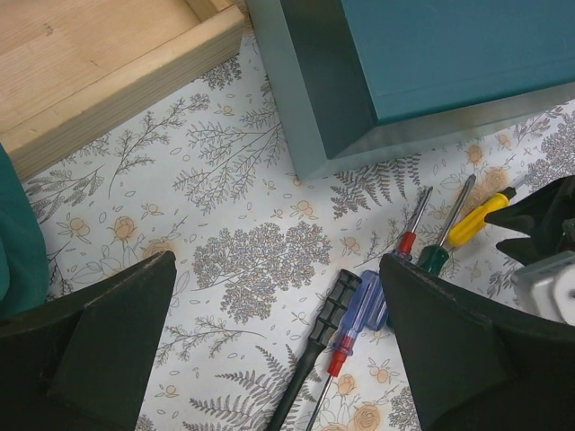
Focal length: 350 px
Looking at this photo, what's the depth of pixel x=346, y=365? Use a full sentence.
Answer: Looking through the camera, pixel x=346, y=365 is about 33.7 centimetres away.
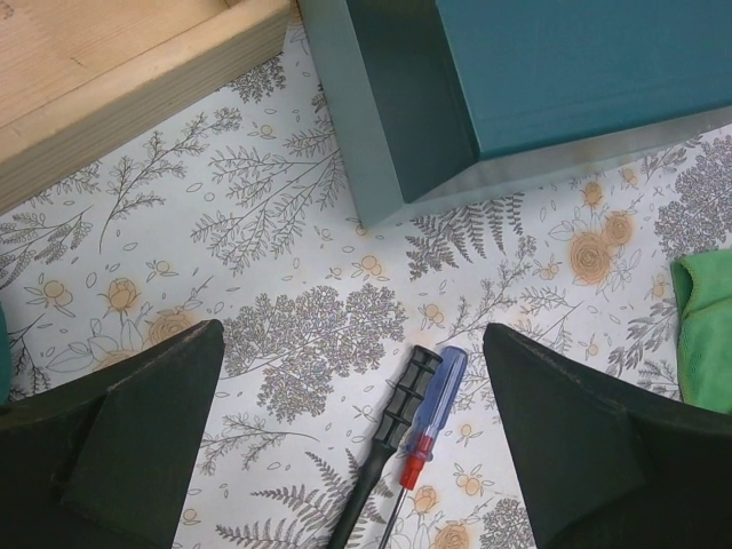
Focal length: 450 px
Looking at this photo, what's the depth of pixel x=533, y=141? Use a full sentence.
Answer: Looking through the camera, pixel x=533, y=141 is about 17.8 centimetres away.
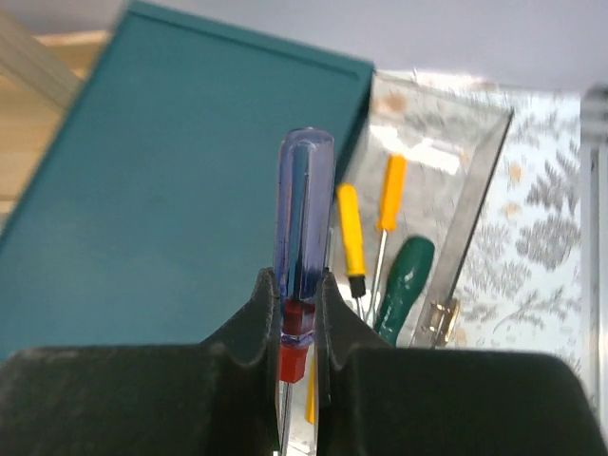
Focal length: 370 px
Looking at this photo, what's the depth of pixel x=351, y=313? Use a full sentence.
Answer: Looking through the camera, pixel x=351, y=313 is about 9.9 centimetres away.
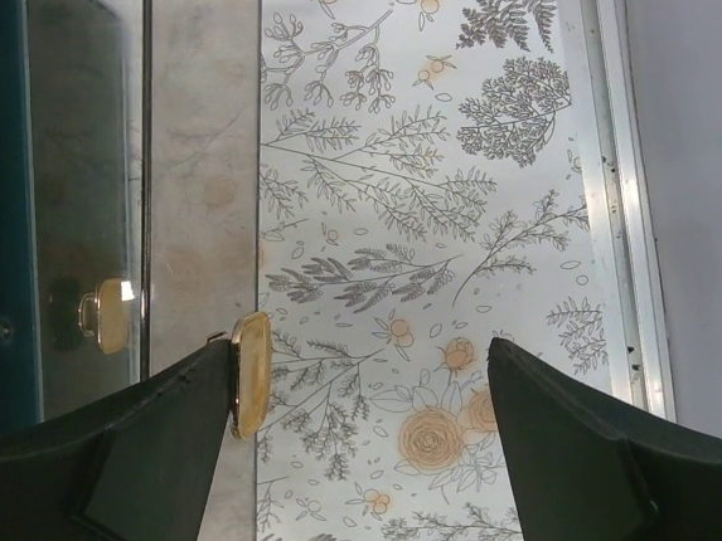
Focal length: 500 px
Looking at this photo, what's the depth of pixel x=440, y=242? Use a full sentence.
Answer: Looking through the camera, pixel x=440, y=242 is about 28.8 centimetres away.
